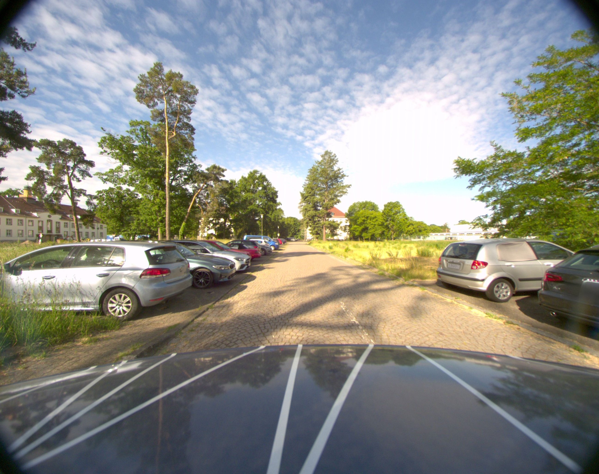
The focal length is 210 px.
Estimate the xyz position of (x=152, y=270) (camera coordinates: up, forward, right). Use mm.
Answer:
(-605, 4153, -2931)

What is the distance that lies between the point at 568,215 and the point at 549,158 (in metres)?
2.11

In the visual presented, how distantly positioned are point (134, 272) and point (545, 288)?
7298 mm

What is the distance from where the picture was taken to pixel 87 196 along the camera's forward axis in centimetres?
4480

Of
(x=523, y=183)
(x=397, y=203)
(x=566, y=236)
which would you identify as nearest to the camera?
(x=566, y=236)

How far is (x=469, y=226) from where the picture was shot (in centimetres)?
1008

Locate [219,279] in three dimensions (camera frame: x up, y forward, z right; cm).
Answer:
(-121, 641, -247)

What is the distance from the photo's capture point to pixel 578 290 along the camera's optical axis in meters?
3.11

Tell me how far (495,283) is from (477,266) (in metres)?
0.49

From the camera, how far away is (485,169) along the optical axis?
333 inches

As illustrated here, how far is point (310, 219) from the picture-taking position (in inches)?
2787

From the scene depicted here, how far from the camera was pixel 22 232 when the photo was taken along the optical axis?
74171 mm

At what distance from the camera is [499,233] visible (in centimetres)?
851

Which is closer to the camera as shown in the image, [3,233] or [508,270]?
[508,270]

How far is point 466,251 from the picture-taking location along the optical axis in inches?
245

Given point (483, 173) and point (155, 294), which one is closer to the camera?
point (155, 294)

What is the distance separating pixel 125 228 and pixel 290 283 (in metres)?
75.9

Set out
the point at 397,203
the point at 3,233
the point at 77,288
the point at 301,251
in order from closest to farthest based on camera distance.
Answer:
the point at 77,288
the point at 301,251
the point at 397,203
the point at 3,233

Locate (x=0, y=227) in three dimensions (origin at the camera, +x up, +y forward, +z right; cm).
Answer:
(376, 6833, -9764)

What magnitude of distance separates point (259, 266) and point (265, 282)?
4.60 meters

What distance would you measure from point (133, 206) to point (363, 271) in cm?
7635

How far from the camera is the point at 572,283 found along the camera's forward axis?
3206 millimetres

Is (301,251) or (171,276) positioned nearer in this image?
(171,276)
